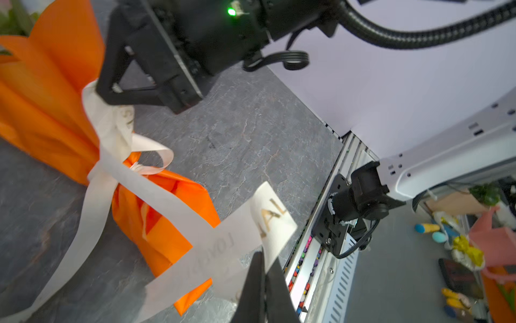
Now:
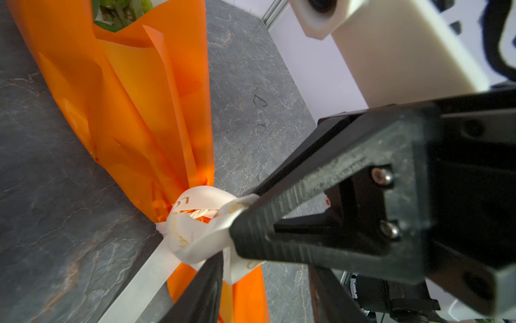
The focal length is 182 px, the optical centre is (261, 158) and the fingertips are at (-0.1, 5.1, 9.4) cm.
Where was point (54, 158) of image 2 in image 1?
[8, 167]
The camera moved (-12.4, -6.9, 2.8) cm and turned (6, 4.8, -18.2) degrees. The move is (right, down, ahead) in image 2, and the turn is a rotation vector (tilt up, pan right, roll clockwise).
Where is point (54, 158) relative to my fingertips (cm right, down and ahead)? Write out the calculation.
Same point in image 1: (8, 167)
Lens distortion: small
Without the rotation = (8, 167) rotated by (-6, -4.8, 18.2) degrees = (-30, 96)
Disparity in x = -30 - 54 = -84 px
Pixels from centre = -30 - 261 = -291 px
Depth = (focal length × move right - pixels from centre × move ahead) / disparity = (182 × (-12.4) - (-291) × 2.8) / (-84) = (-2256.8 - (-814.8)) / (-84) = -1442 / (-84) = 17.2 cm
Right of the camera = (x - centre x) × depth / focal length = (54 - 261) × 17.2 / 182 = -19.6 cm
Down from the camera = (y - centre y) × depth / focal length = (158 - 158) × 17.2 / 182 = 0.0 cm
From the fingertips = (right, down, depth) - fingertips = (-19.6, 0.0, 17.2) - (-0.1, 5.1, 9.4) = (-19.5, -5.1, 7.8) cm
Would the fingertips close on that exact spot? no
